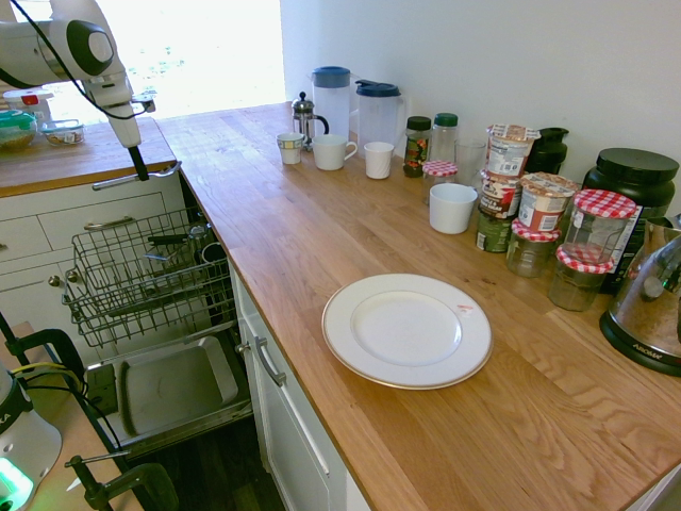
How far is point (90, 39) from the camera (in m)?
0.681
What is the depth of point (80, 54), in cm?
66.9
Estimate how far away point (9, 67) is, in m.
0.666
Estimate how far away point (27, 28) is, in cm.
65.7
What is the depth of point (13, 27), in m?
0.661
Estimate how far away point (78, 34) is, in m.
0.662
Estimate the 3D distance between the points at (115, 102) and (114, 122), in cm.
3.7
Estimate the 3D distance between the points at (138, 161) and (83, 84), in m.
0.172
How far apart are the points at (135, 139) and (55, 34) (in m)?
0.200
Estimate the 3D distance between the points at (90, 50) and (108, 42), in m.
0.065
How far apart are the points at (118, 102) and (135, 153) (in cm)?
13.5
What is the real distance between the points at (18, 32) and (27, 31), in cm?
1.4
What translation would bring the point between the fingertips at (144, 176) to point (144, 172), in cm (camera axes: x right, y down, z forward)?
0.6, -0.5, -1.3
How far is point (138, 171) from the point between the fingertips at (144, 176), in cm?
2.1
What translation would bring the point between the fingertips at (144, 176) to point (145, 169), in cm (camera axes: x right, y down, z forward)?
1.0, -1.1, -1.6
